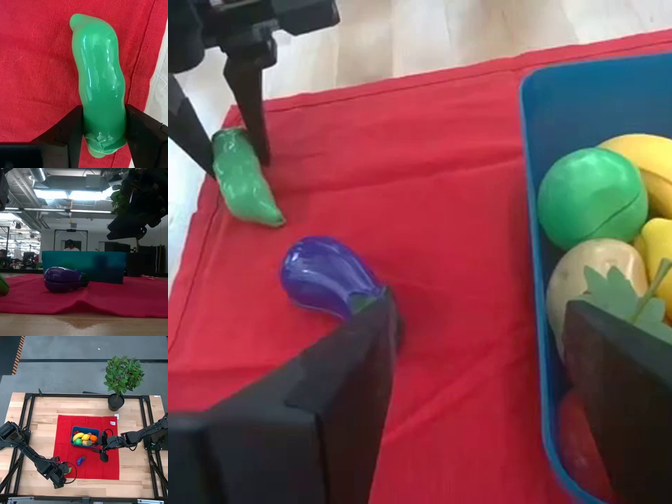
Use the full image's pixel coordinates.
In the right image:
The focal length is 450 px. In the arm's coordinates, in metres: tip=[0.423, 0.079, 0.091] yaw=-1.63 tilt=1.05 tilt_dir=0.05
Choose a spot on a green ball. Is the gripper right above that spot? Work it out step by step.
Green ball: at (592, 196)
Spot straight below the gripper: (515, 441)
Error right in the picture ≈ 0.045 m
Error up in the picture ≈ 0.086 m
Picture right, in the arm's axes = (cos(yaw), sin(yaw)) = (cos(-1.63), sin(-1.63)) = (-0.059, -0.998)
Picture up, in the arm's axes = (-sin(yaw), cos(yaw)) = (0.998, -0.059)
Move = error right × picture right + error up × picture up = 0.045 × (-0.059, -0.998) + 0.086 × (0.998, -0.059) = (0.083, -0.050) m
Goal = tip + move = (0.423, 0.079) + (0.083, -0.050) = (0.506, 0.029) m
Length of the move = √(0.083² + (-0.050)²) = 0.097 m
Lined up (within 0.02 m)? 0.097 ≥ 0.02, so no
